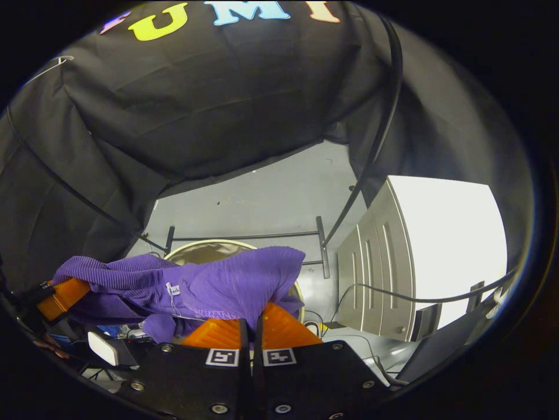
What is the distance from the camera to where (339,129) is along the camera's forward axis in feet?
3.214

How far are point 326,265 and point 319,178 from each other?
0.474 metres

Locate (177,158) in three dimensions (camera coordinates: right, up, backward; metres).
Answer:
(-0.455, 0.274, -0.730)

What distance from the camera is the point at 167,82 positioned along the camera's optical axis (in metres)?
0.442

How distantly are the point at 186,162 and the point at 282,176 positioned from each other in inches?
18.59

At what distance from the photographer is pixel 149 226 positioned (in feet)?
2.593

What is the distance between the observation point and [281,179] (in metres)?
0.904

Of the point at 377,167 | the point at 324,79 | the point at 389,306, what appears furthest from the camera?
the point at 377,167

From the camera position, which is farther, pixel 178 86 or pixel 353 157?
pixel 353 157

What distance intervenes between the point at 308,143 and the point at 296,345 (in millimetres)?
1041

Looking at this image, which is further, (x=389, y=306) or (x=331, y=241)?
(x=331, y=241)

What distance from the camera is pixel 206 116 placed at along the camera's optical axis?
62.8 cm

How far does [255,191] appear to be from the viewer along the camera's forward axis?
87.5 centimetres

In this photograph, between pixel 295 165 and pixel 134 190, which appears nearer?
pixel 134 190

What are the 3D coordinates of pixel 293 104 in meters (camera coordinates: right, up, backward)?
(0.085, 0.547, -0.730)

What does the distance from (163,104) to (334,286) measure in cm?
102.9

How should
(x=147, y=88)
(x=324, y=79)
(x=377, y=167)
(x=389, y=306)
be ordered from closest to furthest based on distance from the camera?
(x=389, y=306), (x=147, y=88), (x=324, y=79), (x=377, y=167)

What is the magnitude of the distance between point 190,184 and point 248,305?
90.4cm

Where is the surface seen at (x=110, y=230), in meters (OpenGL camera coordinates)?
(-0.776, -0.103, -0.599)

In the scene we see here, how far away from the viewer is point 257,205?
83.4cm

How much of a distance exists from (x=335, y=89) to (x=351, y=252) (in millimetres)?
836

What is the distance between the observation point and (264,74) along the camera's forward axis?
22.27 inches

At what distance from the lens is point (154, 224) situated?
2.611 ft
